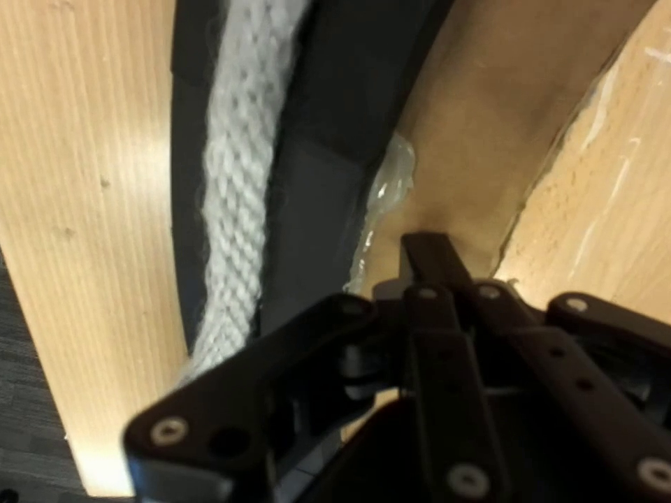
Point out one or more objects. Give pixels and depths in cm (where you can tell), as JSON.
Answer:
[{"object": "curved black board", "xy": [328, 168], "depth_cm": 13.9}, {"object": "pale grey braided rope", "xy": [237, 168]}, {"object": "cardboard strip", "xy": [476, 139], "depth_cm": 14.1}]

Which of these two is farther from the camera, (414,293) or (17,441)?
(17,441)

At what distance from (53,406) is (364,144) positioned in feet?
6.474

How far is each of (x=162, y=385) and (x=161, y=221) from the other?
0.115 metres

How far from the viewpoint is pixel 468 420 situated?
0.249ft

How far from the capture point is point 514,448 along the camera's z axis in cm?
8.2

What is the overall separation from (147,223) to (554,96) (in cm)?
16.8

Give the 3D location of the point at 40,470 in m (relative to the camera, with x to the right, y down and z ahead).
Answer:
(-1.138, 0.846, 1.998)

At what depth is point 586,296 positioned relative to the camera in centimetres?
12.2

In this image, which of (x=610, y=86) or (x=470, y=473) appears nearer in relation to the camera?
(x=470, y=473)

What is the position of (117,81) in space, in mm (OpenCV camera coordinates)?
(-78, -61, 186)

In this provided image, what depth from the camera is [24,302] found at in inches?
9.80

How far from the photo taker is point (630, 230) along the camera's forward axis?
24.2cm

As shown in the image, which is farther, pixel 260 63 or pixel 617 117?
pixel 617 117

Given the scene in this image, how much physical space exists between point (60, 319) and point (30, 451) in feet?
6.757

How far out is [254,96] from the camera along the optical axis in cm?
13.1

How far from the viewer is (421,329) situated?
106 millimetres

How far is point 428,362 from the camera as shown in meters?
0.093
